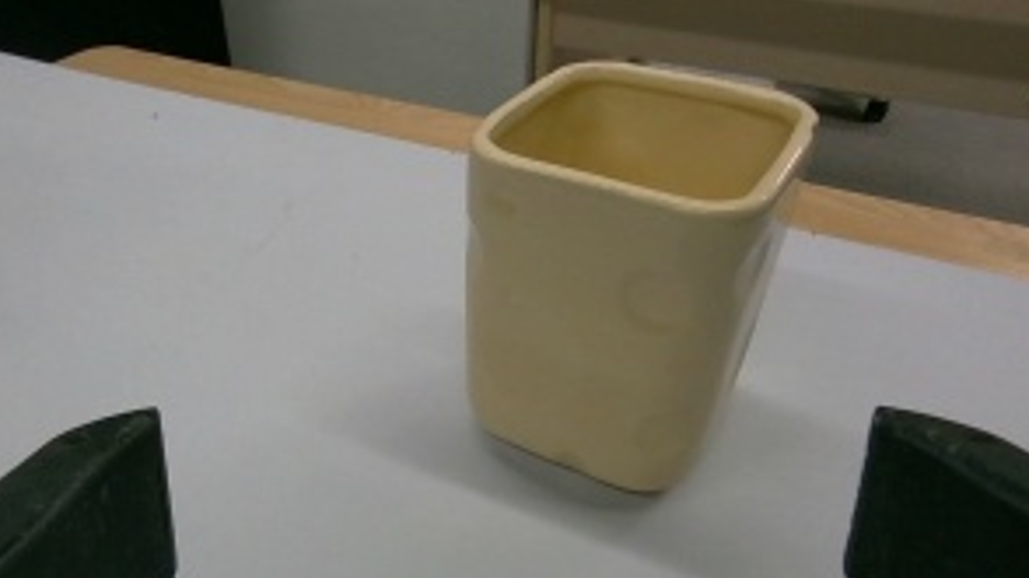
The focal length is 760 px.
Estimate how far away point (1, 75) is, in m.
0.558
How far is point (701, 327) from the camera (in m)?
0.198
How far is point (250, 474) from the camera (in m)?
0.262
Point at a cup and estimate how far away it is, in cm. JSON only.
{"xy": [635, 264], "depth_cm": 19.1}
